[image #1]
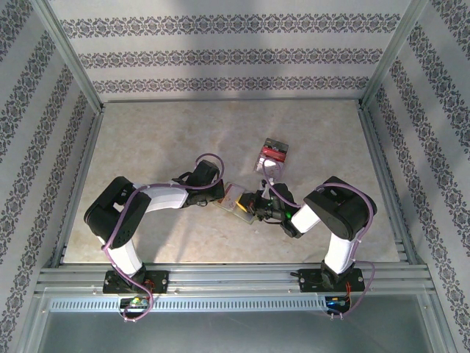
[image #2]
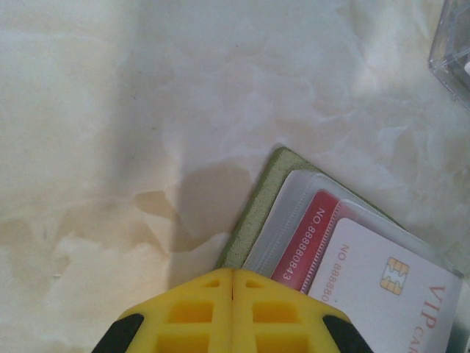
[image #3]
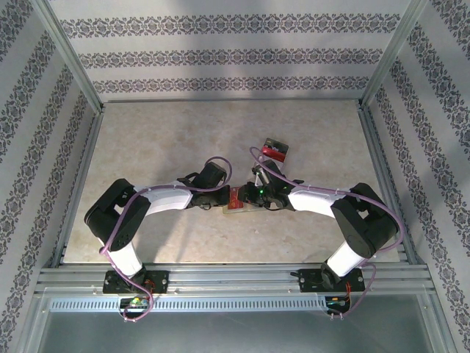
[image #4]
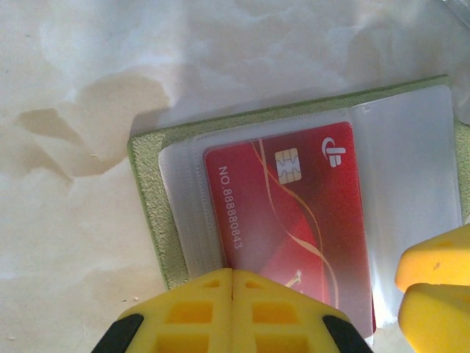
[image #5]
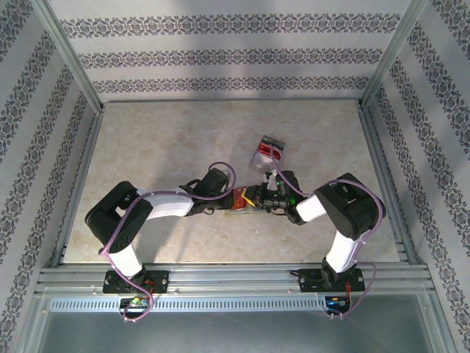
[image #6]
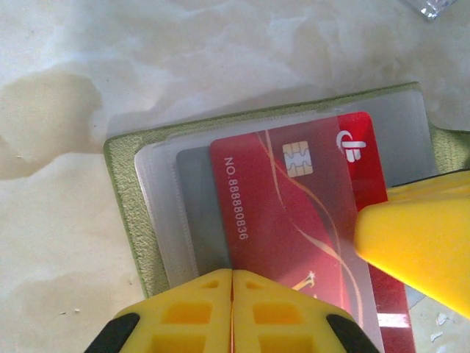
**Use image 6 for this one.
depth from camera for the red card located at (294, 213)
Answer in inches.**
3.6 inches.

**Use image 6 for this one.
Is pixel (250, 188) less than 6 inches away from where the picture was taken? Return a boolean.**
True

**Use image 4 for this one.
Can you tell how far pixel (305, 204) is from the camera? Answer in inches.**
3.9 inches.

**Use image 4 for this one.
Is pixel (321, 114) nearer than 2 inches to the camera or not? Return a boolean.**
False

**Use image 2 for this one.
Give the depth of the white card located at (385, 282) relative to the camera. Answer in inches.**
3.9 inches.

